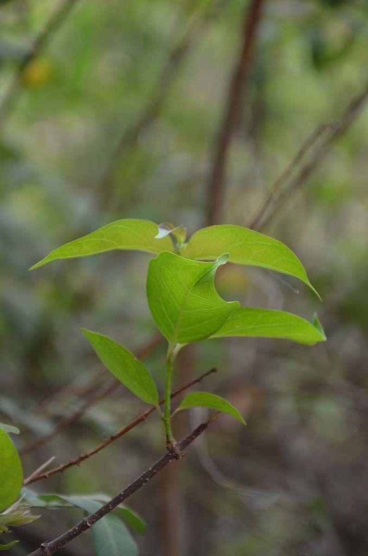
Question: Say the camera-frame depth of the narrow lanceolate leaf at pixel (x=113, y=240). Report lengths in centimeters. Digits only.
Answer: 43.5

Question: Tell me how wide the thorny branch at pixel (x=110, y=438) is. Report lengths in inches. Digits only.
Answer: 0.1

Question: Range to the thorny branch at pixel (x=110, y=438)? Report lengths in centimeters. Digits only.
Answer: 45.4

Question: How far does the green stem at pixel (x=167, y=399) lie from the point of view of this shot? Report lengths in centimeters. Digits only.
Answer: 42.5

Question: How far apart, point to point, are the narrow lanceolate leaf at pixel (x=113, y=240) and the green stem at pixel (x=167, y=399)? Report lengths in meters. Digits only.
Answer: 0.076

